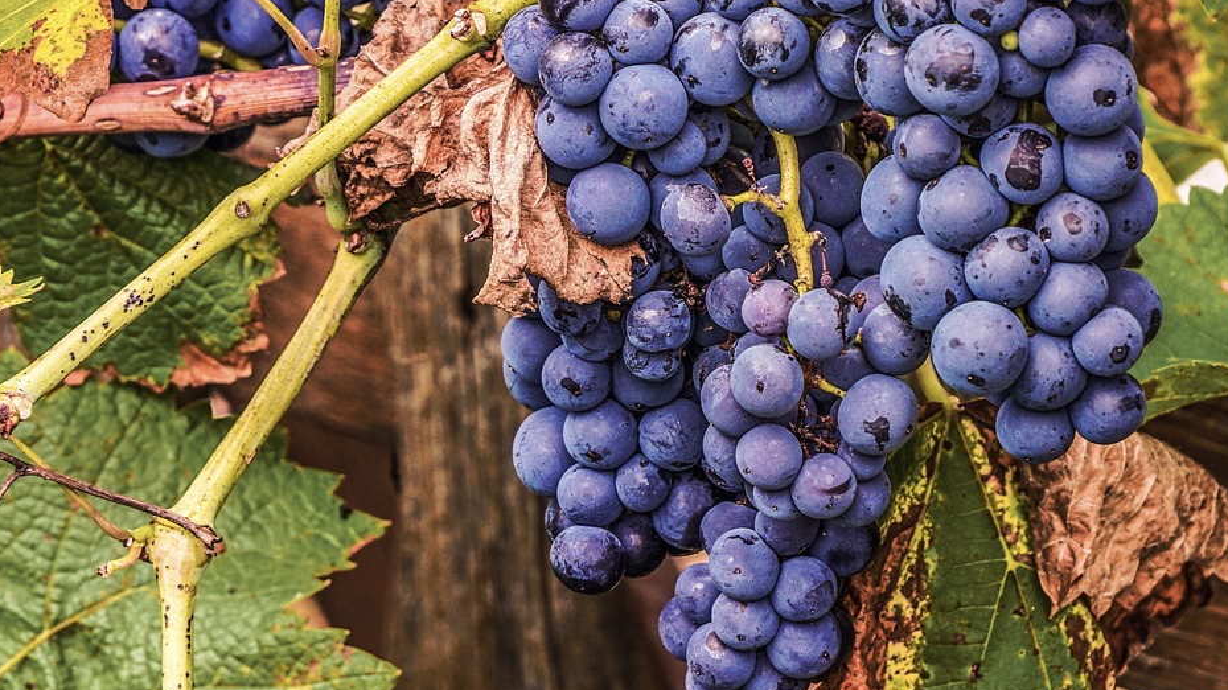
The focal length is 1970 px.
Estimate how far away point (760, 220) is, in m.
0.373
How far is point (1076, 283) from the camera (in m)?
0.345
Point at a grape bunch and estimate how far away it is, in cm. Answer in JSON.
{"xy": [834, 206], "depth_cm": 37.8}
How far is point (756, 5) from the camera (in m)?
0.362
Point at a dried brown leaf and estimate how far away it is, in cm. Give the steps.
Pixel: (469, 155)
Edges: (381, 16), (576, 300)
Span in pixels = sqrt((576 - 381)**2 + (300 - 16)**2) = 345 px
Actual span ~ 6.7 cm
Depth = focal length * actual span / span in pixels = 1970 * 6.7 / 345 = 38.3 cm
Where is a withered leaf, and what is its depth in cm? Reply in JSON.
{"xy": [1054, 562], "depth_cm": 45.3}
